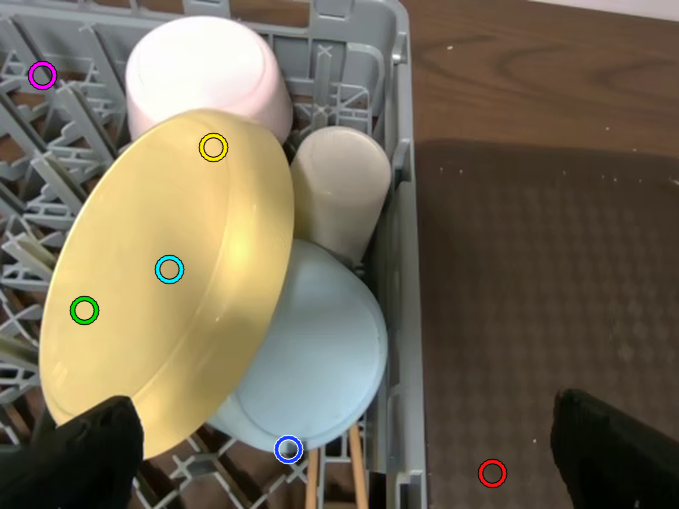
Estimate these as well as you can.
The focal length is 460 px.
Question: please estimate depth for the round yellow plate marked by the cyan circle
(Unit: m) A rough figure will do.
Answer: 0.20

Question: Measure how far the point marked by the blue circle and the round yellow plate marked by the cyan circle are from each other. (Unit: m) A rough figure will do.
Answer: 0.11

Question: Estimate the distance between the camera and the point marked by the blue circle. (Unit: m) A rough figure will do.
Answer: 0.23

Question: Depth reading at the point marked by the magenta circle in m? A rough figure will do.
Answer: 0.35

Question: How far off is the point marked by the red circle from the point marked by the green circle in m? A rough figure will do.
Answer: 0.27

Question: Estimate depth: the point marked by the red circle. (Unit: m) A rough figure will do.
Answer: 0.31

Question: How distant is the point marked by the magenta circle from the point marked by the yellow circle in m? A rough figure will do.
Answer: 0.24

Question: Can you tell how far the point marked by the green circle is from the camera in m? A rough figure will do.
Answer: 0.23

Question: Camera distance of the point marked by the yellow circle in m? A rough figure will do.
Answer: 0.21

